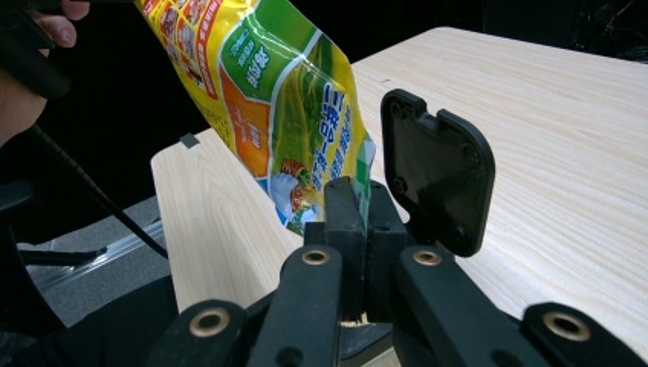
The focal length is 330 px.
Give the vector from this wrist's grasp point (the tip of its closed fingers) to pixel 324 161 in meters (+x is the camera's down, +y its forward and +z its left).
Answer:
(-0.015, 0.024, 0.008)

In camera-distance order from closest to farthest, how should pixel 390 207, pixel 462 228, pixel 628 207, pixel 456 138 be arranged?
pixel 390 207
pixel 456 138
pixel 462 228
pixel 628 207

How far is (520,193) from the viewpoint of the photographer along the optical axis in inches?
11.89

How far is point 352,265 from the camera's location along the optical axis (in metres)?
0.08

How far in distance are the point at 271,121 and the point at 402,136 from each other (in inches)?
2.77

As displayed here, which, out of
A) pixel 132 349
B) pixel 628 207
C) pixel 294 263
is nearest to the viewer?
pixel 294 263

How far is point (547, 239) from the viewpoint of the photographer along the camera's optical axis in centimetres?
26.2

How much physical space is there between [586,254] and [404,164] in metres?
0.17

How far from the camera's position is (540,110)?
1.268 feet

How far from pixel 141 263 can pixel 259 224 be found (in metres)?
1.10

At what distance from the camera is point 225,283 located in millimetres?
302

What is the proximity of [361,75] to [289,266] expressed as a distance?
1.789 feet

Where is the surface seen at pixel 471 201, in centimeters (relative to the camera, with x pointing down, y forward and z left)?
(0.8, 13.9, -6.2)

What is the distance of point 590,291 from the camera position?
226 millimetres

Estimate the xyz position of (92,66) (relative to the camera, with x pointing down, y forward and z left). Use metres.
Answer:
(-0.371, 1.050, 0.736)

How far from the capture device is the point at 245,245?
1.091 feet

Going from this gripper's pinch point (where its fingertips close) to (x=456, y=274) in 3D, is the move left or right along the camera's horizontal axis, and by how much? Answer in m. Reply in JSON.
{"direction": "right", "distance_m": 0.018}

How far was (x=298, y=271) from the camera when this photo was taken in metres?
0.07

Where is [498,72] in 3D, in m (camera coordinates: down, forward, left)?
(-0.158, 0.474, -0.252)

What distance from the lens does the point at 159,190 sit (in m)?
0.44

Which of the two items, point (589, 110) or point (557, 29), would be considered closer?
point (589, 110)

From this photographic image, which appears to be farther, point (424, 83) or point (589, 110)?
point (424, 83)

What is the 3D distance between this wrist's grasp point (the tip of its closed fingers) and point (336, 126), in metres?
0.03

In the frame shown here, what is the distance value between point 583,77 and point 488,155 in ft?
1.37

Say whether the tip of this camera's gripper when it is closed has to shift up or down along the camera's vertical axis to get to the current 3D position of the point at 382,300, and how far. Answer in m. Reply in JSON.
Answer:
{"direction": "down", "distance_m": 0.024}

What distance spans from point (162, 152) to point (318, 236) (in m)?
0.50

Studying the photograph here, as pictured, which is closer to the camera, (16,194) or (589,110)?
(589,110)
